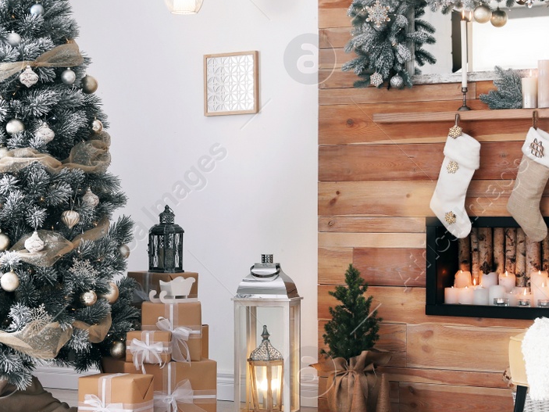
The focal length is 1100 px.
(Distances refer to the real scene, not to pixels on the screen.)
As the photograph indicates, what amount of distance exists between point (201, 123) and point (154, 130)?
27cm

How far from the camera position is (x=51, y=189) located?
4.04 metres

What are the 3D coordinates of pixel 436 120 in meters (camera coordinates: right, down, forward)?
(0.69, -0.36, 4.82)

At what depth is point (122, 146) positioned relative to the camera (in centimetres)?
553

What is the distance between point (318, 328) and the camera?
5063 mm

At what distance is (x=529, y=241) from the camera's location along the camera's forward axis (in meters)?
4.77

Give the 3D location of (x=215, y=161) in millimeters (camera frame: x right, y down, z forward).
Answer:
(-285, -216, 5343)

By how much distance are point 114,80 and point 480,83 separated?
185 cm

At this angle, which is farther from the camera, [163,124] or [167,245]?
[163,124]

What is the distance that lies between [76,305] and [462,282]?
171 cm

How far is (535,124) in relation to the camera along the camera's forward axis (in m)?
4.68

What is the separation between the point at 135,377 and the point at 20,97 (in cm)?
114

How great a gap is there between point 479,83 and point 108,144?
1.62 m

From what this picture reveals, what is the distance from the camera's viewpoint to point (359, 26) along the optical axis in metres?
4.91

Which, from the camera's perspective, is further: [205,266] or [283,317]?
[205,266]

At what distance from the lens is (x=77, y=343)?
4.01m

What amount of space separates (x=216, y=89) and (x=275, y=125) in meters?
0.35

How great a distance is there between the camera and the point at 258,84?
5.26m

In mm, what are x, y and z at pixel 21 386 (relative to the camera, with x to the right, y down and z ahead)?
(-938, 671, 4013)

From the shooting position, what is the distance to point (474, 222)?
4.79 meters

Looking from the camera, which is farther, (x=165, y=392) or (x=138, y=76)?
(x=138, y=76)
